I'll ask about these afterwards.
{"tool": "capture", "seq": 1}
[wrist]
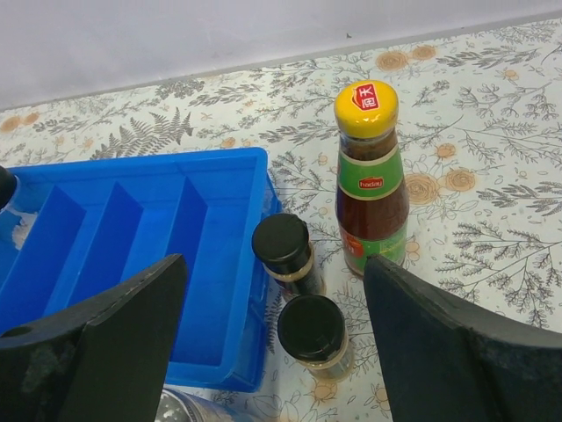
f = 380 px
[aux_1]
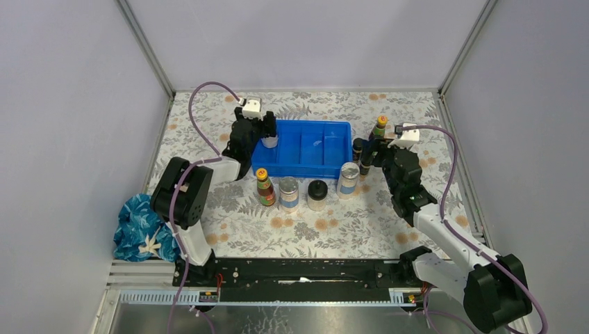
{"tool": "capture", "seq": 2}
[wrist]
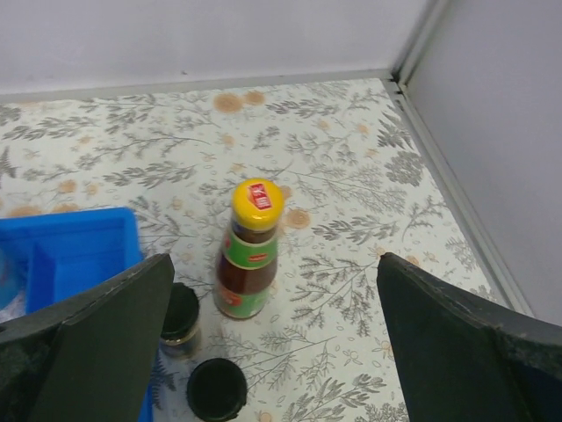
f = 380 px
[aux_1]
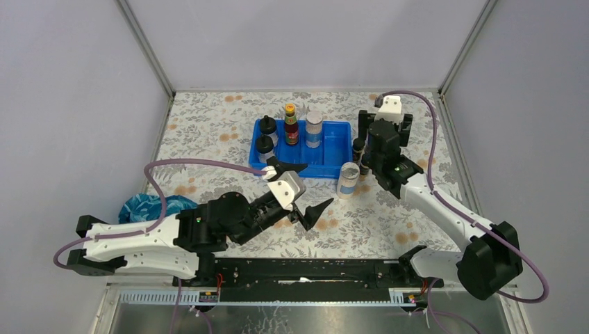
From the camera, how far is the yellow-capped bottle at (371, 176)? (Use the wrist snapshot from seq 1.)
22.6 cm.

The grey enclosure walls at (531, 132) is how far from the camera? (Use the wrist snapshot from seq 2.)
45.5 cm.

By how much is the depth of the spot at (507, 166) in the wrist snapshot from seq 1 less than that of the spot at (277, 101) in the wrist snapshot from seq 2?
18.0 cm.

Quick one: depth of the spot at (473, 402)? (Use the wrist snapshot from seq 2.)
7.7 cm.

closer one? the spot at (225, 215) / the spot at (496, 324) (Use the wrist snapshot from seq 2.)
The spot at (496, 324).

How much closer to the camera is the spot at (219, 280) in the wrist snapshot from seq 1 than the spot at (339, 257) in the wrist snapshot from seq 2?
6.6 cm.

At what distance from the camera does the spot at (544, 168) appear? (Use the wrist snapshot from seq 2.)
44.6 cm.

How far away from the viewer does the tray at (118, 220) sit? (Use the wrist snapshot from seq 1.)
40.2 cm.

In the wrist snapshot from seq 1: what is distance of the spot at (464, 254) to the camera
33.6 cm.

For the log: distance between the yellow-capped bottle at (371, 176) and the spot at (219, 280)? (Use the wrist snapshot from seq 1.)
20.6 cm.

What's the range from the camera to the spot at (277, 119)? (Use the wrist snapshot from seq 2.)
53.6 cm.

